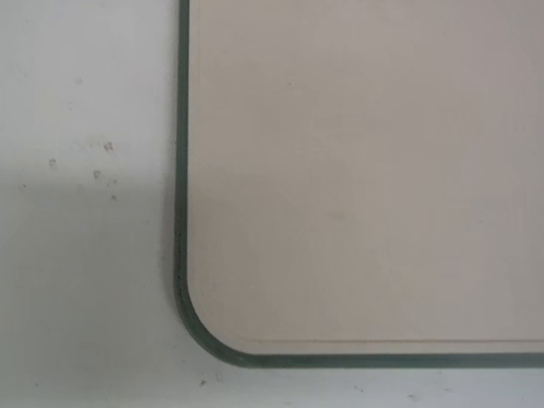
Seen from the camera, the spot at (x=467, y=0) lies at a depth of 31.4 centimeters.
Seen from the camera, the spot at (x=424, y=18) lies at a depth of 30.2 centimeters.
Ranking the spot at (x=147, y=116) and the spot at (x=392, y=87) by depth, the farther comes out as the spot at (x=392, y=87).
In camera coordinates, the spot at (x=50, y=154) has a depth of 22.7 centimeters.
